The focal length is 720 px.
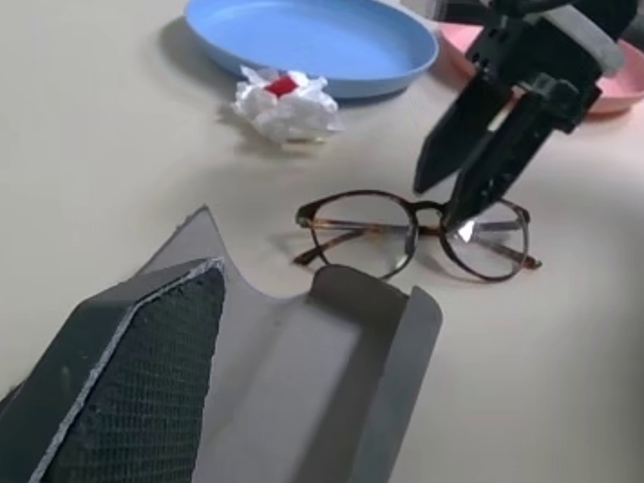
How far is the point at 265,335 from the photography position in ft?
1.000

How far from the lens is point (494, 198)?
341 millimetres

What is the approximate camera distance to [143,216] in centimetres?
36.6

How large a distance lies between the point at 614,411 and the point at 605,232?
140 mm

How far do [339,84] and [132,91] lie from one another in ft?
0.437

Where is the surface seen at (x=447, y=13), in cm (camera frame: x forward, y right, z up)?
(28.9, 5.2, 9.5)

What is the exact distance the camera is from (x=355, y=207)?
15.31 inches

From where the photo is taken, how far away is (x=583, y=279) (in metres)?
0.357

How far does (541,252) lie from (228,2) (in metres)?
0.371

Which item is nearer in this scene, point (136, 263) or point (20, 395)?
point (20, 395)

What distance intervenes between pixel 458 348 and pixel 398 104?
0.241 meters

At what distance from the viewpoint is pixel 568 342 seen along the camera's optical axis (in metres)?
0.318

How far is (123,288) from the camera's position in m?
0.085

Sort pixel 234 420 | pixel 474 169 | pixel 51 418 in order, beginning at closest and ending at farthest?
pixel 51 418
pixel 234 420
pixel 474 169

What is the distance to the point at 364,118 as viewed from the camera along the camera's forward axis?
0.477 m

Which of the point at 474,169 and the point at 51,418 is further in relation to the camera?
the point at 474,169

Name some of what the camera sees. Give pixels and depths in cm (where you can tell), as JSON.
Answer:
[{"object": "crumpled white wad", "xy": [284, 107], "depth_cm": 41.4}, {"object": "pink plate", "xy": [634, 82]}]

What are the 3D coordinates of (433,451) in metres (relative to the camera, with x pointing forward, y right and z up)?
(0.263, 0.042, -0.078)
